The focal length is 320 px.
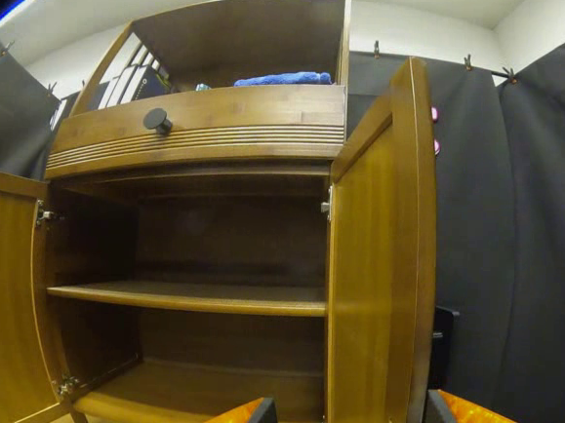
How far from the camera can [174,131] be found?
474mm

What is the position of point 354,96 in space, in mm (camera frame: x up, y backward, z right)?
(489, -1056, 238)

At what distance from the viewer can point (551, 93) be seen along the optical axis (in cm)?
72.0

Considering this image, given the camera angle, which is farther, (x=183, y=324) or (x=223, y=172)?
(x=183, y=324)

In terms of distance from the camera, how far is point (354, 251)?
28.3cm

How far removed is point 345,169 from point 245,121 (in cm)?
20.7

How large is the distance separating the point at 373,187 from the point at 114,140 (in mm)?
460

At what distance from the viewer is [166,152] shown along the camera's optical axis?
46.3 cm

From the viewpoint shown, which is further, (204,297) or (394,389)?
(204,297)

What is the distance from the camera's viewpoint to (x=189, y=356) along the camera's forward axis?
0.757m

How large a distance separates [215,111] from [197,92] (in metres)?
0.067

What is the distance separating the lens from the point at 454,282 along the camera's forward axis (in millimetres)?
869

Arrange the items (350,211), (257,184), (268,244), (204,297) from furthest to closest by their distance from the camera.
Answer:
(268,244), (257,184), (204,297), (350,211)

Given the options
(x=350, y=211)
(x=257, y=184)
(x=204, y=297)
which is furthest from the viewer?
(x=257, y=184)

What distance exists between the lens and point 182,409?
1.773ft

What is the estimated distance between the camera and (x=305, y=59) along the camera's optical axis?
0.866 metres

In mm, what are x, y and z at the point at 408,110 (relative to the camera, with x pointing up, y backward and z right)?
(72, -168, 71)

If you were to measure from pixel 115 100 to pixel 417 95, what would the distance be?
0.620 m

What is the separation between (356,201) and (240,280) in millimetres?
522

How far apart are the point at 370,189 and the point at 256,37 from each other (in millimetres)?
808

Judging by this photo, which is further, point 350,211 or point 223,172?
point 223,172

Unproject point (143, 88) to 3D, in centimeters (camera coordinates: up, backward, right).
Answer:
(32.3, -60.7, -32.0)

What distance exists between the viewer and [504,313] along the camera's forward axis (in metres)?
0.791
